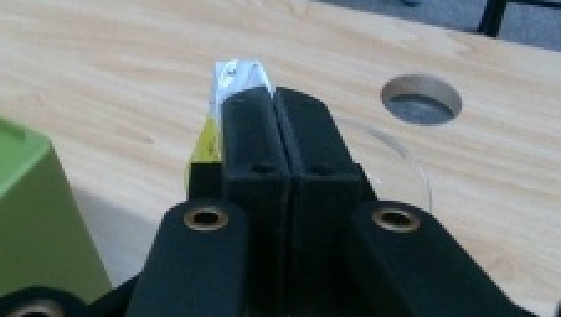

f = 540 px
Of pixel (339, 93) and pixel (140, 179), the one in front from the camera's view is pixel (140, 179).
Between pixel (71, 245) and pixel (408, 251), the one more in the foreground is pixel (408, 251).
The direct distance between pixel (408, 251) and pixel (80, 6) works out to forty-four centimetres.
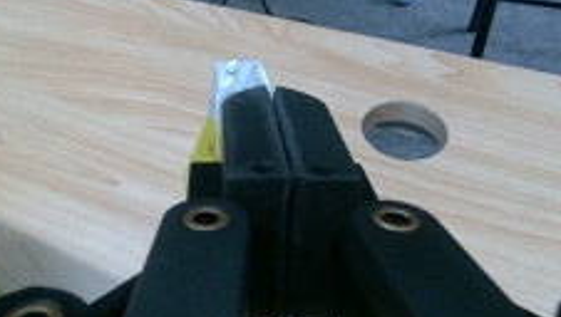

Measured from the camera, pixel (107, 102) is thirty-six centimetres away.
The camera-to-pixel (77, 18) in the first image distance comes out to forty-three centimetres.
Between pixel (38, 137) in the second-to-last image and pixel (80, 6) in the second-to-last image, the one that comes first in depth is pixel (38, 137) in the second-to-last image.
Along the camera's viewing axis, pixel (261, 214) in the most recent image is eight centimetres out.
